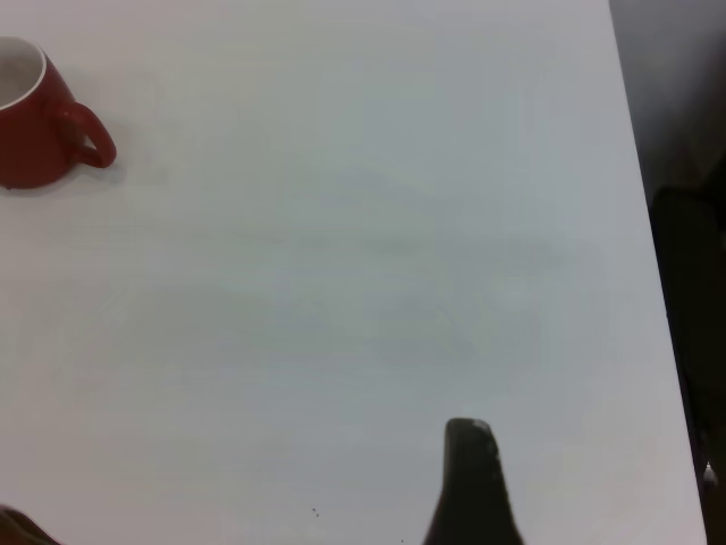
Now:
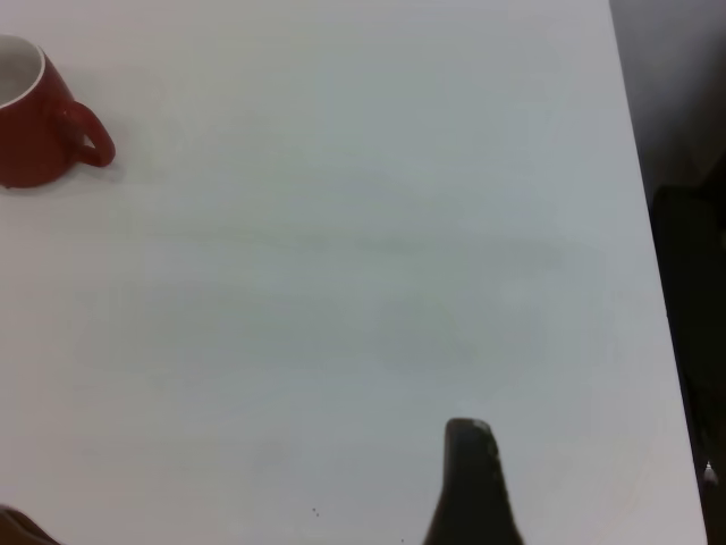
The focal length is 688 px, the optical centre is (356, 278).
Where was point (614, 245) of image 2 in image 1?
[613, 246]
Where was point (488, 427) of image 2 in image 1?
[488, 427]
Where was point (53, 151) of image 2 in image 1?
[54, 152]
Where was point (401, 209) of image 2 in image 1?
[400, 210]
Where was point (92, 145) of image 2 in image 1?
[93, 146]
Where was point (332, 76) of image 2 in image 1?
[333, 78]
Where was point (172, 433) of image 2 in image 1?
[172, 433]
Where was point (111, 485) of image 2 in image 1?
[111, 485]
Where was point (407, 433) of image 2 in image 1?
[407, 433]
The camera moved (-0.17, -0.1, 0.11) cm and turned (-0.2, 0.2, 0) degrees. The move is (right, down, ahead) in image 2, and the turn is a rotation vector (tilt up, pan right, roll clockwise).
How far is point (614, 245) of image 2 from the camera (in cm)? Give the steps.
Same point in image 1: (613, 246)
Lens distortion: small
Corrected for the turn = (613, 246) rotated by (0.2, -0.2, 0) degrees = (610, 244)
Disparity in x = 610 - 614 = -4 px, too small to triangulate
Depth ~ 54.4 cm
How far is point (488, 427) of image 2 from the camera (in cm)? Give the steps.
Same point in image 1: (488, 427)
Lens distortion: small
Corrected for the turn = (488, 427) rotated by (0.2, -0.2, 0) degrees = (485, 424)
Disparity in x = 485 - 488 = -3 px, too small to triangulate
Depth ~ 47.2 cm
